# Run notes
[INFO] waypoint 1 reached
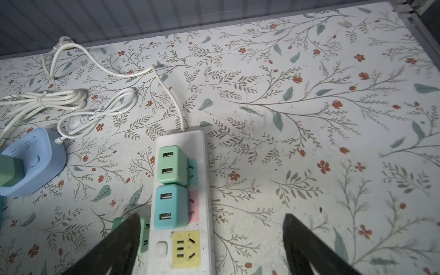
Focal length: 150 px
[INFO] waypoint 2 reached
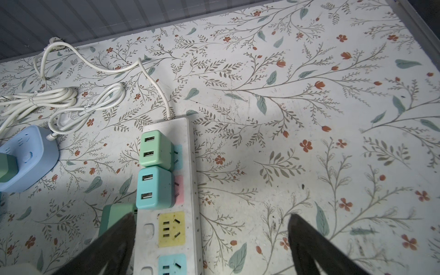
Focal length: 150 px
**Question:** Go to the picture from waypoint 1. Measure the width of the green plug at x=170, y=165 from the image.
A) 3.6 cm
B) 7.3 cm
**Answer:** A)

